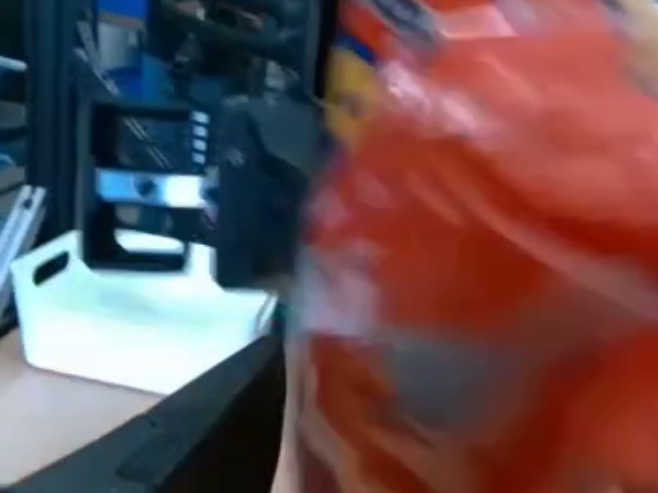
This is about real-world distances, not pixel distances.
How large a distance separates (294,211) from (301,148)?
0.02 metres

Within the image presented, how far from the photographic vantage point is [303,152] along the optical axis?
18.8 cm

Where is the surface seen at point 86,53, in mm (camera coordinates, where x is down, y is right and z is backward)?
(-168, -210, -547)

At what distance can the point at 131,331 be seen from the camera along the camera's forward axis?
0.47 m

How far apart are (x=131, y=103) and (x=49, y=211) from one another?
398 mm

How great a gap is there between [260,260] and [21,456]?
0.29 m

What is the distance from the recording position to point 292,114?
18.7cm

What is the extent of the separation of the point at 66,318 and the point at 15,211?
5.71 inches

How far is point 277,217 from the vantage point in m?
0.19

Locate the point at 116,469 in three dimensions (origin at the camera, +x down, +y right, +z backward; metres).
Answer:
(0.023, -0.021, -0.062)

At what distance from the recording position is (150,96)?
222mm

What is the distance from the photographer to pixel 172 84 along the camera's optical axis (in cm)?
22.1

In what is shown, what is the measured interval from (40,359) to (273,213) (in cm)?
37.1

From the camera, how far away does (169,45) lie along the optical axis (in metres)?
0.22

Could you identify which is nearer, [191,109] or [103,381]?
[191,109]

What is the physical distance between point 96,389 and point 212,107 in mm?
327

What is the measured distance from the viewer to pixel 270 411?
0.09 meters

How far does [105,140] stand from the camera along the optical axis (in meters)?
0.22

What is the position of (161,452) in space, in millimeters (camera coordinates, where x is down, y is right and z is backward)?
(22, -18, -66)
